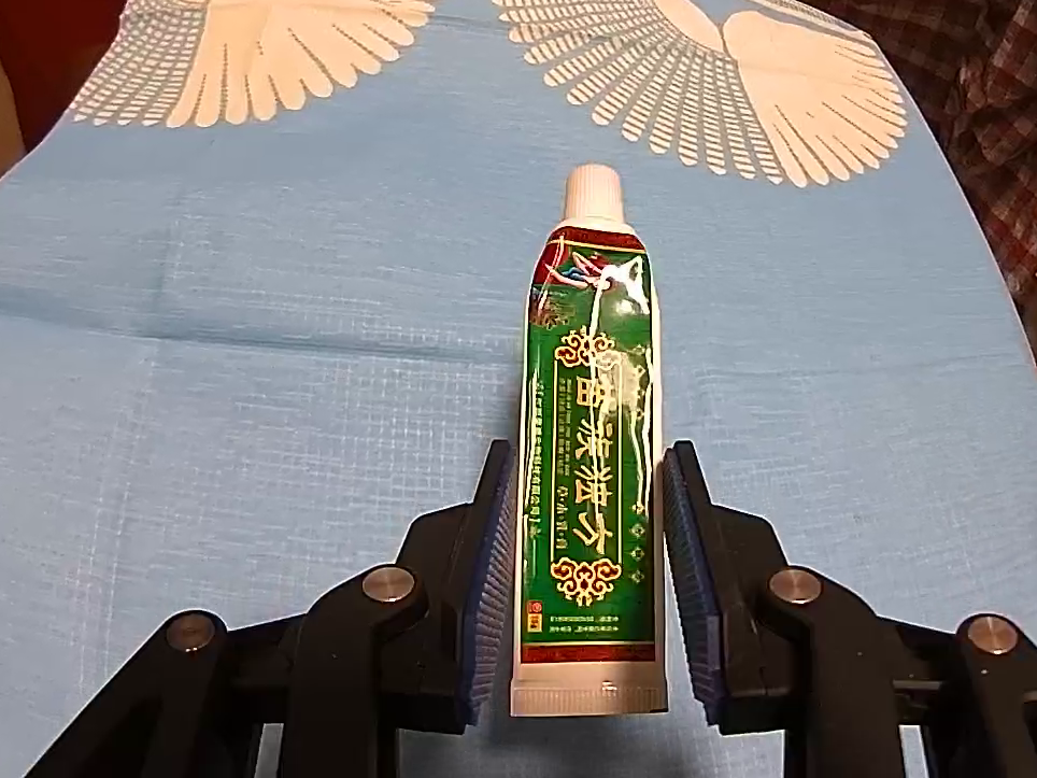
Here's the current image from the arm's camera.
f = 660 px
Is a right pan the correct fix for the blue cloth near (x=218, y=294) being off-centre? -> no
Which side edge, left or right, could the blue cloth near (x=218, y=294) reach only after the longer sideways trip? -> right
